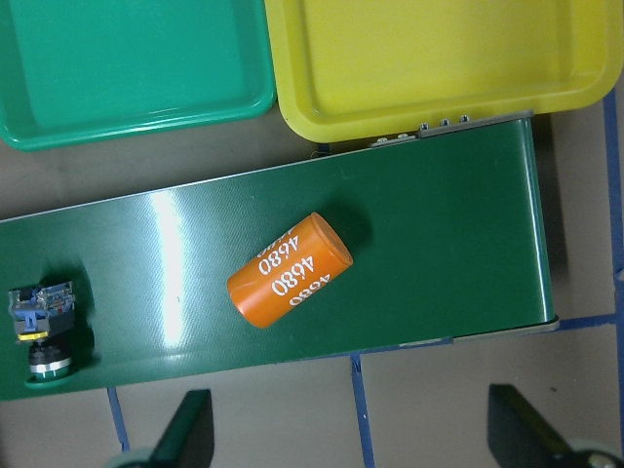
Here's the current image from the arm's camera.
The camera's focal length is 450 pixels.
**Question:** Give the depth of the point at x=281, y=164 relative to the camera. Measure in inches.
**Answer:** I'd say 15.8 in.

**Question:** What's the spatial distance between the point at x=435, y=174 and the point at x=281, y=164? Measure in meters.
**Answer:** It comes to 0.140 m.

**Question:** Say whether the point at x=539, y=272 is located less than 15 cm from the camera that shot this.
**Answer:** No

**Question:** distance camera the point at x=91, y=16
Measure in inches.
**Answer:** The camera is 15.4 in from the point at x=91, y=16.

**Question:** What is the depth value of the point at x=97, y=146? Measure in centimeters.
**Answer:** It's 41.2 cm away.

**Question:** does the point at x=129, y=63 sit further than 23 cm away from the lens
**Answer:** Yes

